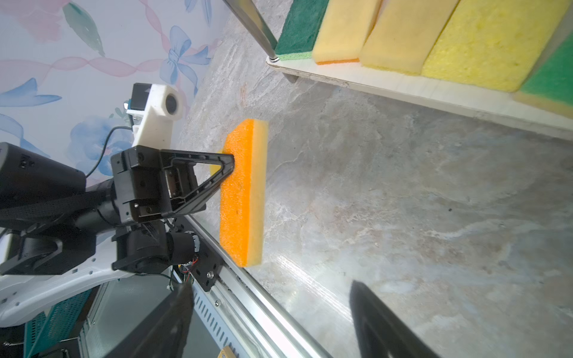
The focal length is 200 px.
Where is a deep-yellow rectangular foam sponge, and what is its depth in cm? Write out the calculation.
Position in the image: (410, 23)
Edge pixels: (378, 18), (434, 43)
Size in the image = √((434 - 378)² + (43 - 18)²) = 61 px
True size ≈ 7.0 cm
Depth = focal length × true size / size in the image = 200 × 7.0 / 61 = 23.0 cm
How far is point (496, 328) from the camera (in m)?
0.198
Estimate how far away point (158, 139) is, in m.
0.234
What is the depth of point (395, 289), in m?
0.247
